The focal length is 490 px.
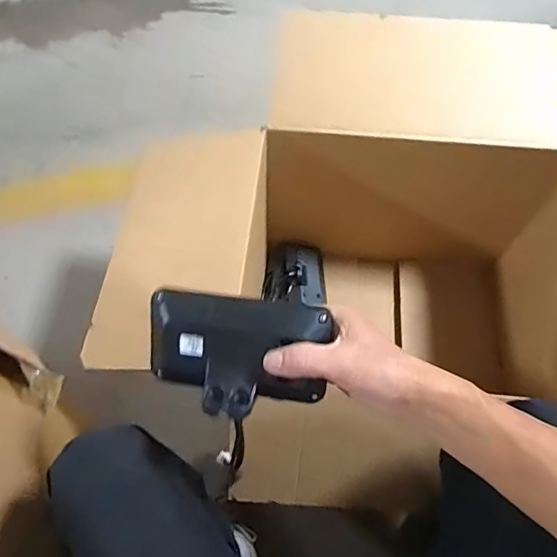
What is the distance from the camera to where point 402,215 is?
1.15 meters

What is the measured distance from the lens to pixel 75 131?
4.715 ft

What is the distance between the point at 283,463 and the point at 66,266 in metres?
0.66

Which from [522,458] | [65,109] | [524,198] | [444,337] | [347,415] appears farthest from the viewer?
[65,109]

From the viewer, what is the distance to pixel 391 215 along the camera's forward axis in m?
1.16

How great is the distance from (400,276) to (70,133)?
1044 mm

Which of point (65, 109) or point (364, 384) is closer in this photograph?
point (364, 384)

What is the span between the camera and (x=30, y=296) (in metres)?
1.03

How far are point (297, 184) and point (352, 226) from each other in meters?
0.17

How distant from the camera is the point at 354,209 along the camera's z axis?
1.18m

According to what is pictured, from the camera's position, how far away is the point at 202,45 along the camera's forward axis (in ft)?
5.15

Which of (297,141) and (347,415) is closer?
(347,415)

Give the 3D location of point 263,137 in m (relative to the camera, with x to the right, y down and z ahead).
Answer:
(-0.025, -0.230, 0.792)

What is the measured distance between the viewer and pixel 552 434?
1.253 feet

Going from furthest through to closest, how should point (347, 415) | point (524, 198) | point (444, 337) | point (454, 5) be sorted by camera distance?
point (454, 5)
point (444, 337)
point (524, 198)
point (347, 415)

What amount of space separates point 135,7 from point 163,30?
4.38 inches

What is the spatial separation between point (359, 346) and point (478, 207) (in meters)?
0.80

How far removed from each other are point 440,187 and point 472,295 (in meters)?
0.26

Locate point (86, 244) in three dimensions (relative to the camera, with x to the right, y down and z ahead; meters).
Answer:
(-0.422, -0.074, 1.069)

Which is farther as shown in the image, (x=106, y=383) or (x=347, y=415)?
(x=106, y=383)

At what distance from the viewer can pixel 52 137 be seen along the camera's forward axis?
1422 mm

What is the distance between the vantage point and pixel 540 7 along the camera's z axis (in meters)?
2.11

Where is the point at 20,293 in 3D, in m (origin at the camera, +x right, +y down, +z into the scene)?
(-0.541, 0.032, 1.021)
